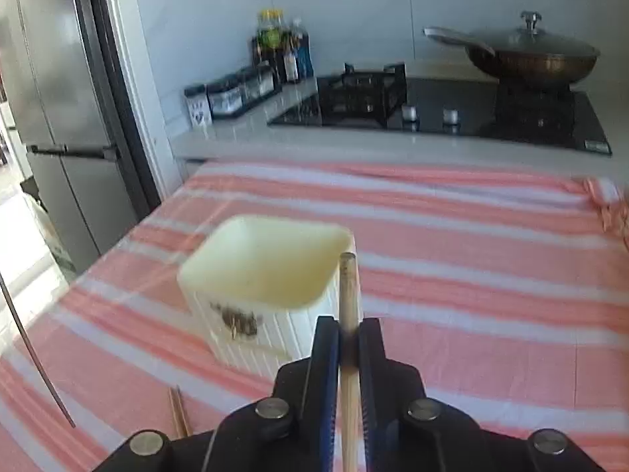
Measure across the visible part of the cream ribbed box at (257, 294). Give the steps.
Actual size ≈ 17.6 cm
Opposite edges: (237, 368), (279, 217)
Apparent size = √((279 − 237)² + (368 − 217)²) = 157 px
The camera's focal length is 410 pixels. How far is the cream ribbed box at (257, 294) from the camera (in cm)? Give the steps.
Depth = focal length × actual size / apparent size = 410 × 17.6 / 157 = 46.0 cm
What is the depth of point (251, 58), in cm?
118.9
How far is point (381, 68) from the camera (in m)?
1.233
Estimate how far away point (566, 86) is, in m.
0.746
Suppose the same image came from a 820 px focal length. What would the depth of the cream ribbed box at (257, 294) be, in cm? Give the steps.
Depth = focal length × actual size / apparent size = 820 × 17.6 / 157 = 91.9 cm
